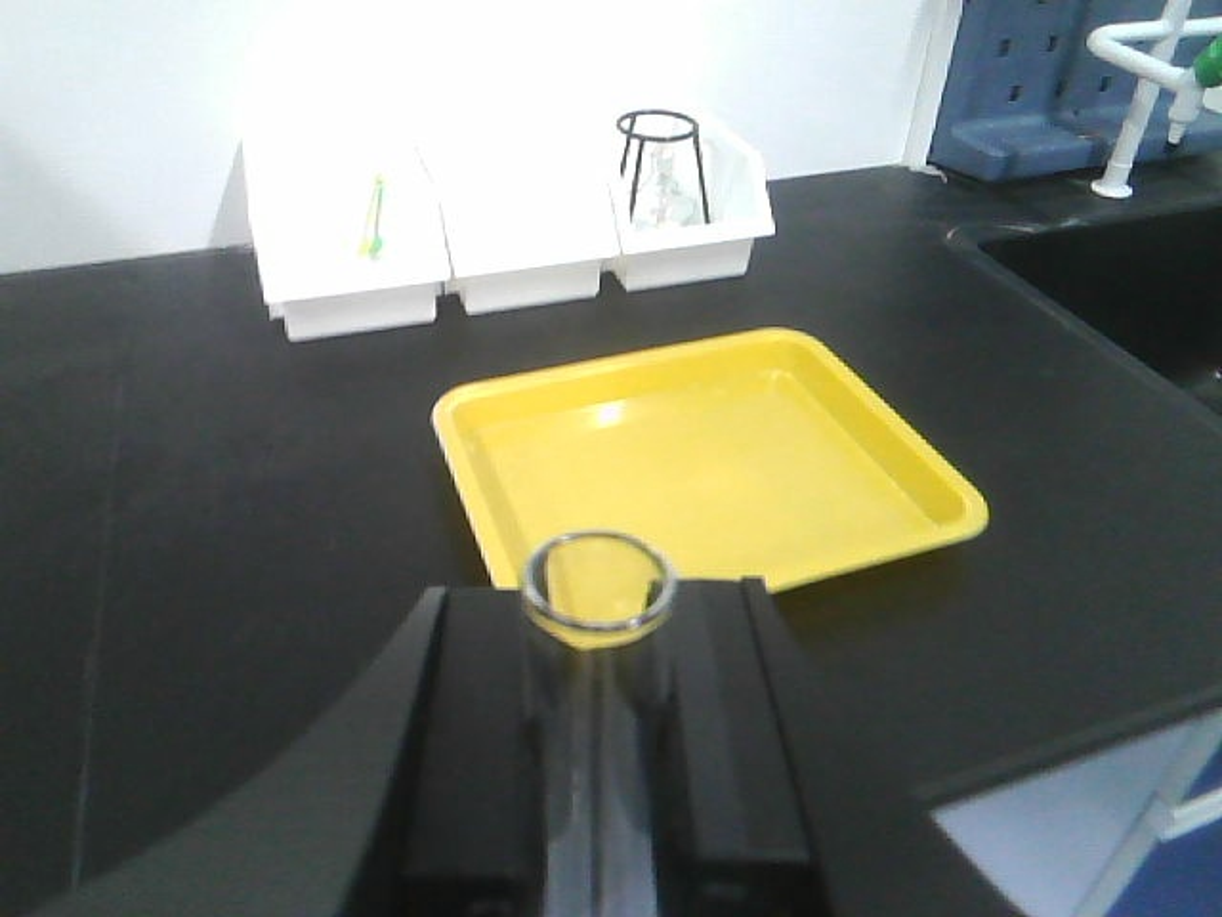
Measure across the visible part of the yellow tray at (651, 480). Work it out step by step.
True size ~ 33.1 cm
Opposite edges: (468, 514), (915, 433)
Size in pixels = sqrt((915 - 468)**2 + (514 - 433)**2) = 454 px
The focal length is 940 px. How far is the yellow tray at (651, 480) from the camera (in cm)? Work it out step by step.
Distance from the camera = focal length * true size / size in pixels = 940 * 33.1 / 454 = 68.5 cm
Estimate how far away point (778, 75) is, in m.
1.066
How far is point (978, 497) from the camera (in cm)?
63.6
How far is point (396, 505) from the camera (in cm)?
66.0
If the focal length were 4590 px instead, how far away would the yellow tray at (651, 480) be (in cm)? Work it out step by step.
Distance from the camera = focal length * true size / size in pixels = 4590 * 33.1 / 454 = 334.6 cm
